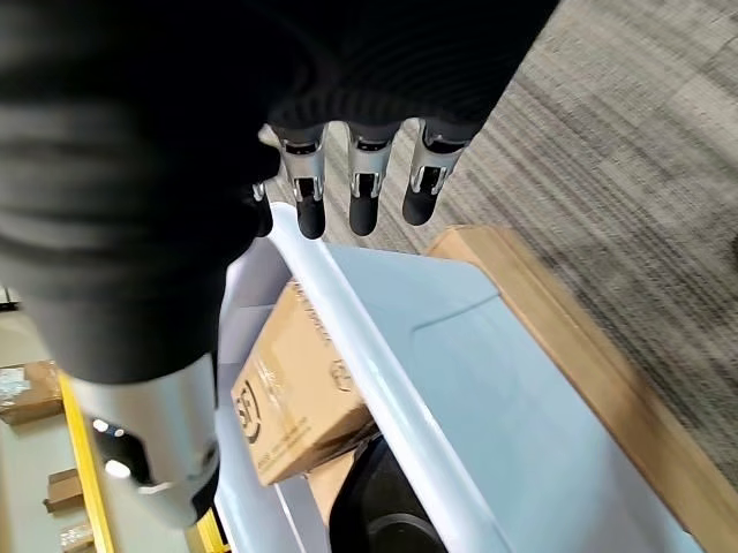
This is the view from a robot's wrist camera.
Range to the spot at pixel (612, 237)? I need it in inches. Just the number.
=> 17.7
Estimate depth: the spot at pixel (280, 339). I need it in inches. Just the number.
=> 13.3
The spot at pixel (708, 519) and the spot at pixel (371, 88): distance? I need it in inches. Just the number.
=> 19.6
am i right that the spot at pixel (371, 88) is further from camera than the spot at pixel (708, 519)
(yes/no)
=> no
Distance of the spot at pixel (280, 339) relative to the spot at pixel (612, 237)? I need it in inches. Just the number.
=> 16.5
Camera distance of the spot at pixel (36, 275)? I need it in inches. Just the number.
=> 2.0
